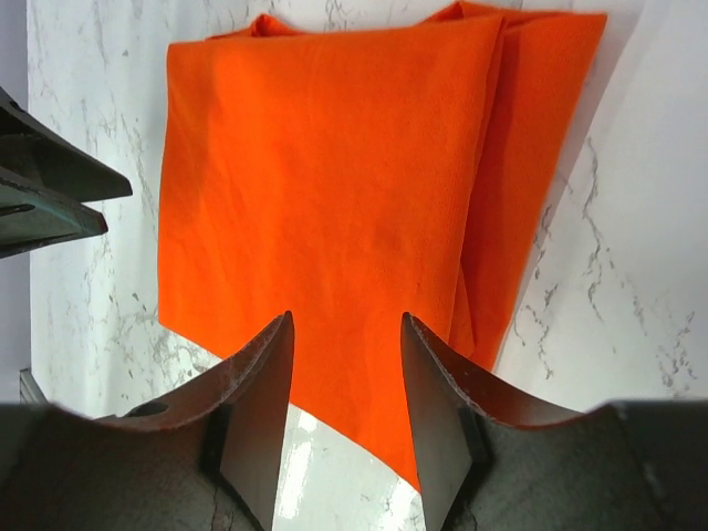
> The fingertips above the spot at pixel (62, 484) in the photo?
Yes.
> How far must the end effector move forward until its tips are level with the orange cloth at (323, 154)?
0.102 metres from the fingertips.
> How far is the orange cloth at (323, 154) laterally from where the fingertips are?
Should be 0.012 metres to the left.
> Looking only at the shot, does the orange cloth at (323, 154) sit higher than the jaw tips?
Yes.
